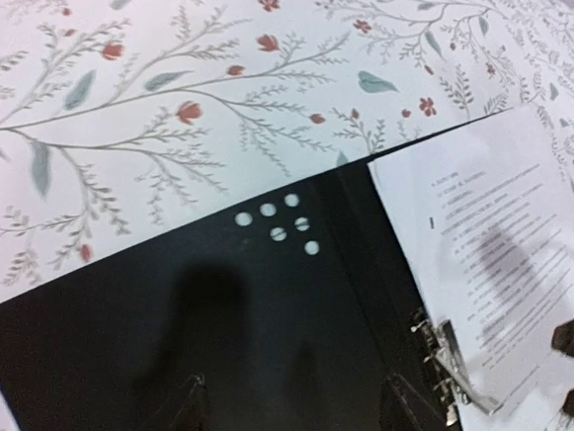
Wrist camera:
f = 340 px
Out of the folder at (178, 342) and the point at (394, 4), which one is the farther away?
the point at (394, 4)
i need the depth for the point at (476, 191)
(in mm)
about 228mm
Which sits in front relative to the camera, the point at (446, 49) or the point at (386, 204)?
the point at (386, 204)
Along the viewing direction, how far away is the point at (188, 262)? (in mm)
about 177mm
